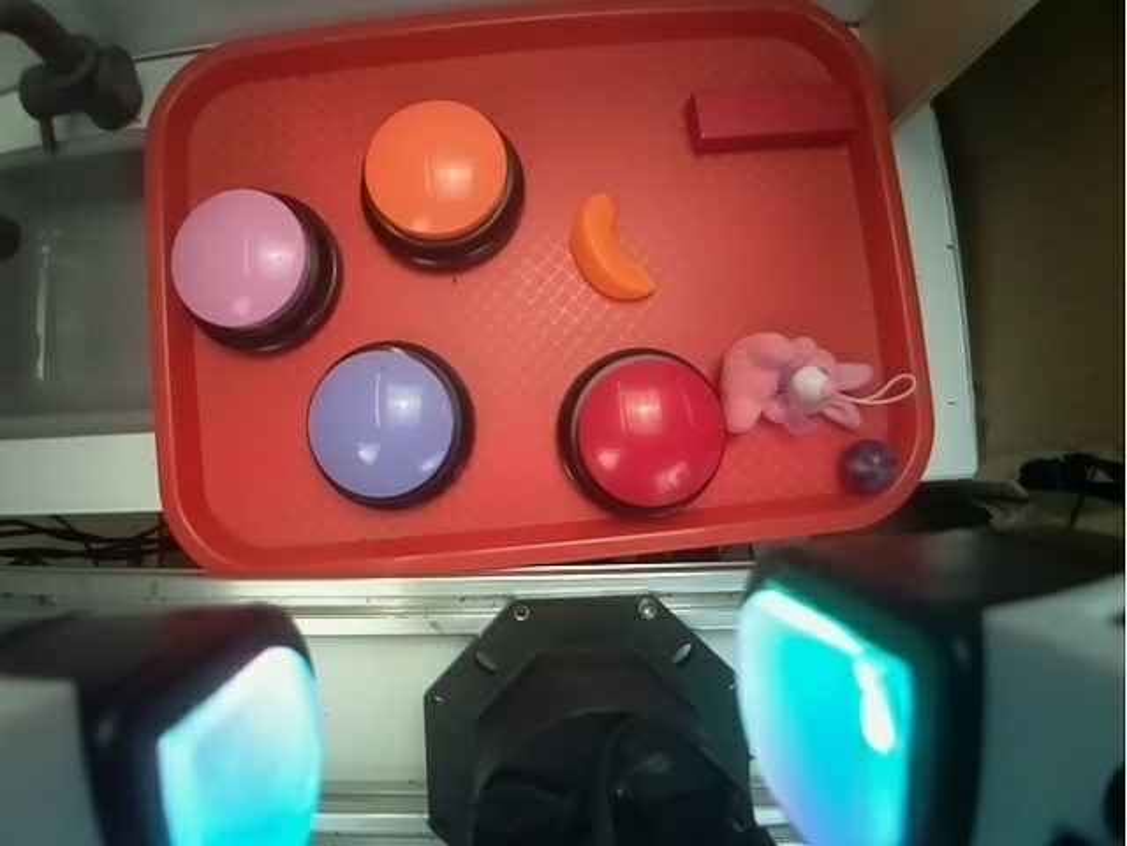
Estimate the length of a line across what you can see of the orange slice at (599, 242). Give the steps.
Real size ≈ 5.5 cm
Endpoints: (582, 208), (630, 301)
Size in the image = √((630 - 582)² + (301 - 208)²) = 105 px
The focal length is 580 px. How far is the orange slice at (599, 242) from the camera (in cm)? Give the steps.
Depth = focal length × real size / size in the image = 580 × 5.5 / 105 = 30.4 cm
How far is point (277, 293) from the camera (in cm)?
28.8
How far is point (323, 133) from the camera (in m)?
0.320
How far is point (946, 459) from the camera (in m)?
0.318
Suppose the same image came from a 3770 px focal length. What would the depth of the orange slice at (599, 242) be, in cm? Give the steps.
Depth = focal length × real size / size in the image = 3770 × 5.5 / 105 = 197.5 cm
